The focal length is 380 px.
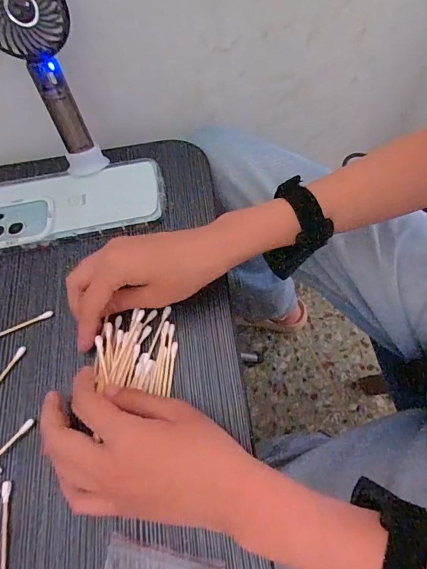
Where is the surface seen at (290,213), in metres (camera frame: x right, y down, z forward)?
(0.062, -0.058, 0.297)

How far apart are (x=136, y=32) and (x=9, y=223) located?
0.753ft

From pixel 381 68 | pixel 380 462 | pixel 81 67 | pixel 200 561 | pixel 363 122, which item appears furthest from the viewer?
pixel 363 122

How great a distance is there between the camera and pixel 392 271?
0.380m

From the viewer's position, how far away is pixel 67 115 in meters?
0.366

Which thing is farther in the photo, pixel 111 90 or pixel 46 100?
pixel 111 90

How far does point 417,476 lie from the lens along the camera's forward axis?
1.073 ft

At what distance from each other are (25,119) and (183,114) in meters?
0.189

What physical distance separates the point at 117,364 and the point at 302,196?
19.4 cm

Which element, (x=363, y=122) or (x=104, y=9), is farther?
(x=363, y=122)

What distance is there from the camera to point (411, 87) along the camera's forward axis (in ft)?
1.826

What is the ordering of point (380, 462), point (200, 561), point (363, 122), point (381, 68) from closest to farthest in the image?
point (200, 561) < point (380, 462) < point (381, 68) < point (363, 122)

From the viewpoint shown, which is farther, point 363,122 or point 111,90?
point 363,122

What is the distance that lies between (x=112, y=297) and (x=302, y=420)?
0.564m

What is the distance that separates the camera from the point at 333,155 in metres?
0.645

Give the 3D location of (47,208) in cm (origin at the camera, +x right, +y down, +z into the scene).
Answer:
(-15.3, -7.4, 38.4)

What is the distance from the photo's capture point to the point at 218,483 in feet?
0.775

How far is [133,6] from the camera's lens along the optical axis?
1.219ft

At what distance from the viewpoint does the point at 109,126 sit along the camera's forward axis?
0.485 metres

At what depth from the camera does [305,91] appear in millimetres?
522

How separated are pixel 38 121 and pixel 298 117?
35.8cm

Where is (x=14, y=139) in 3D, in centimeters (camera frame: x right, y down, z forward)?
(-19.6, -14.8, 40.9)

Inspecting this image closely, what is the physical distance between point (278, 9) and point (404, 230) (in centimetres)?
28.9
